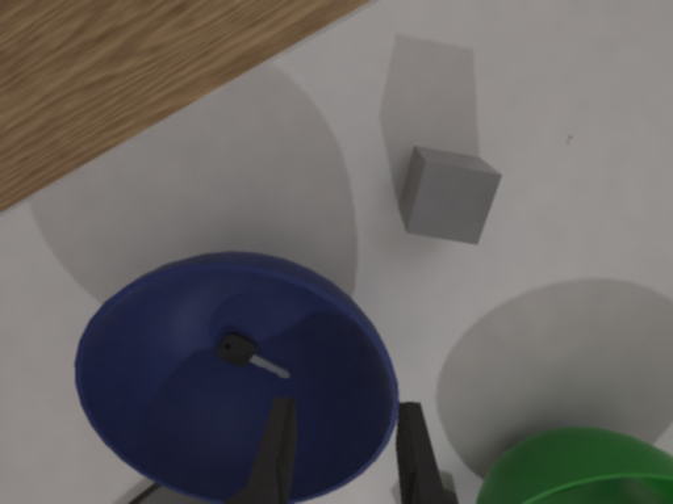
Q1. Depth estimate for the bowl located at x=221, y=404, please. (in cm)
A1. Approximately 26.0 cm.

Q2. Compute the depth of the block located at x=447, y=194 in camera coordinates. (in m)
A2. The block located at x=447, y=194 sits about 0.179 m away.

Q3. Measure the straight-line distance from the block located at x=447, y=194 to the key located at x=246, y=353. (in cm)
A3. That's roughly 15.1 cm.

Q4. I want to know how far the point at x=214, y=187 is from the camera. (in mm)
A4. Approximately 214 mm.

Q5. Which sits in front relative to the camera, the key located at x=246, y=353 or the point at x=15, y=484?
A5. The key located at x=246, y=353.

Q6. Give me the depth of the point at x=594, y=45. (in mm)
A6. It's about 183 mm away.

